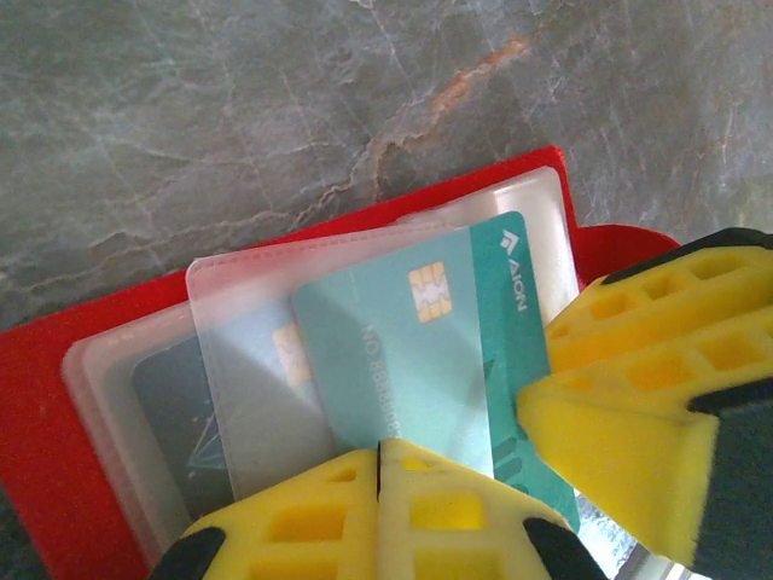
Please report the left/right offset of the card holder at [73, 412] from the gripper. Roughly 4.5 cm left.
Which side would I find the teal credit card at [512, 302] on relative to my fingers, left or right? Confirmed: right.
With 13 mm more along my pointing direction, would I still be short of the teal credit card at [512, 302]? Yep
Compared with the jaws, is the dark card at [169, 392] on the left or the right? My answer: left.
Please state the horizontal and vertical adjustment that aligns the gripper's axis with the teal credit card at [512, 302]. It's 2.8 cm right and 2.4 cm up in the gripper's frame.
